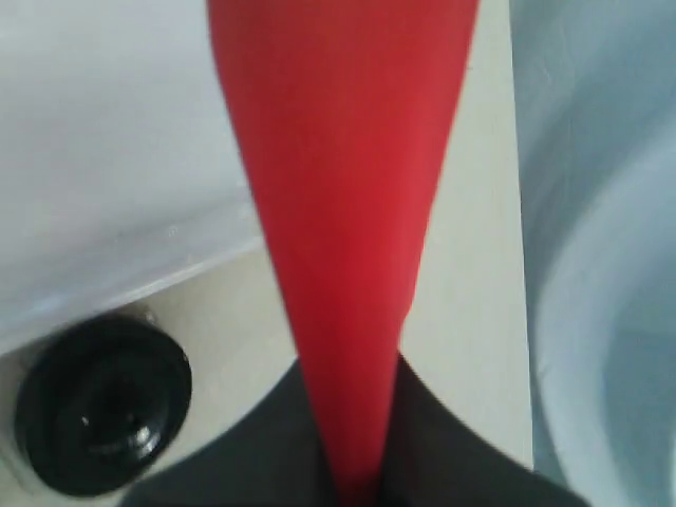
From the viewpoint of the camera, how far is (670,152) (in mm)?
824

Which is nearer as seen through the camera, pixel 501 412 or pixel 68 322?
pixel 68 322

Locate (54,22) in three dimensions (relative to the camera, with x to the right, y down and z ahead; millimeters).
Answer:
(-105, -78, 196)

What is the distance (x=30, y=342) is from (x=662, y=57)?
35.49 inches

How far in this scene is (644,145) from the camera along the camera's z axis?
2.758ft

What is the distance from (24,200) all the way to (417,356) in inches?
12.14

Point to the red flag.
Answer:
[338,211]

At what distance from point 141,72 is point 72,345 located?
0.376 feet

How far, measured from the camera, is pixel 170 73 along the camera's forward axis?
0.232 m

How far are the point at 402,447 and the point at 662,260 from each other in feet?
3.249

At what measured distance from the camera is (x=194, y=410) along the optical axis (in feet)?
0.853

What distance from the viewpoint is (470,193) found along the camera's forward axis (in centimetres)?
45.3

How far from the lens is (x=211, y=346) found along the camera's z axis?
0.264 metres

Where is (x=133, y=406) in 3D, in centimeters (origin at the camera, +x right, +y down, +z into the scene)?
(-8.2, 7.0, 21.2)

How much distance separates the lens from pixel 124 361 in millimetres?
208

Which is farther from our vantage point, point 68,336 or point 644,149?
point 644,149

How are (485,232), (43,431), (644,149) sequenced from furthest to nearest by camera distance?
1. (644,149)
2. (485,232)
3. (43,431)

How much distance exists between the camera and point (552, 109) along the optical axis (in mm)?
907
